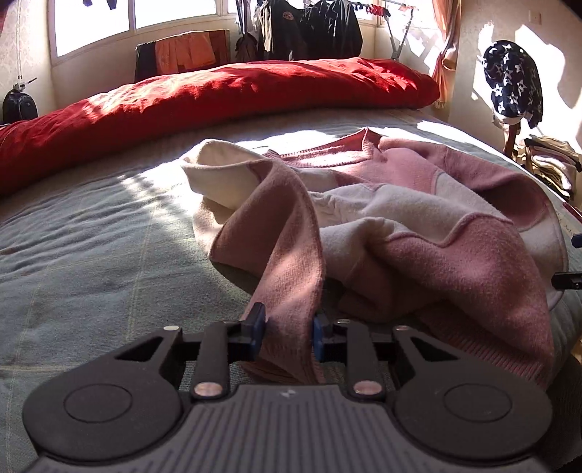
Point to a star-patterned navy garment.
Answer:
(513, 84)

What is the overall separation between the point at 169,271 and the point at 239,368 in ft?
0.451

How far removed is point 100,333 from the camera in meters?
0.198

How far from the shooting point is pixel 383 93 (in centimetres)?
76.7

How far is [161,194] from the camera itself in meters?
0.392

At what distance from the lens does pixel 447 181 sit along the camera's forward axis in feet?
0.820

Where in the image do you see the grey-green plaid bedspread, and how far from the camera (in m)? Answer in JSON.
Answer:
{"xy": [91, 247], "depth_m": 0.293}

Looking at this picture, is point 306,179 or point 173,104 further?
point 173,104

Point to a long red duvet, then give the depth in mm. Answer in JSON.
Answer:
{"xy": [218, 95], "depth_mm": 610}

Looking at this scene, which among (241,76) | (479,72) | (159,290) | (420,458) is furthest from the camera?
(479,72)

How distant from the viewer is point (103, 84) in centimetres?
156.7

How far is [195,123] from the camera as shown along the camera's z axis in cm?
61.8

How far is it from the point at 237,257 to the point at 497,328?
0.210 m

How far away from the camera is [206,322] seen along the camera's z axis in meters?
0.216

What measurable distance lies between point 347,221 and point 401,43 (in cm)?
255.8

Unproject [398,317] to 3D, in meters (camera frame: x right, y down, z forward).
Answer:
(0.092, 0.060, 0.208)

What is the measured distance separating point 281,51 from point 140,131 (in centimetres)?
113.1

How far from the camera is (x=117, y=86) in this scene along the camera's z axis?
1626mm

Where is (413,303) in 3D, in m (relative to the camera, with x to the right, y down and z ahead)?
(0.103, 0.048, 0.204)

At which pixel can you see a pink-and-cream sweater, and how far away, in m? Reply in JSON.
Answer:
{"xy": [382, 203], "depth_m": 0.231}

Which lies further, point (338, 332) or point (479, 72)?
point (479, 72)
